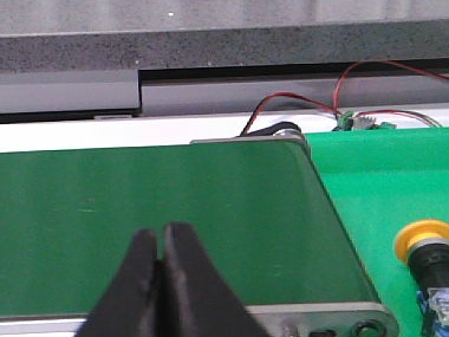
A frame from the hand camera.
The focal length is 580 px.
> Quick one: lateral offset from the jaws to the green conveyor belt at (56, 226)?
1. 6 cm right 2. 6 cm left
2
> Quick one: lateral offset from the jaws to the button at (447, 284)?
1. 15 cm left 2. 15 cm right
2
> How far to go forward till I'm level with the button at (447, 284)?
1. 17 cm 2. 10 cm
1
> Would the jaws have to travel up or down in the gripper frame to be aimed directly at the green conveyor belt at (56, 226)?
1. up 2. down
2
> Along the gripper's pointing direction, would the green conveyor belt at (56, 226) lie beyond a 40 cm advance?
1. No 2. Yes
1
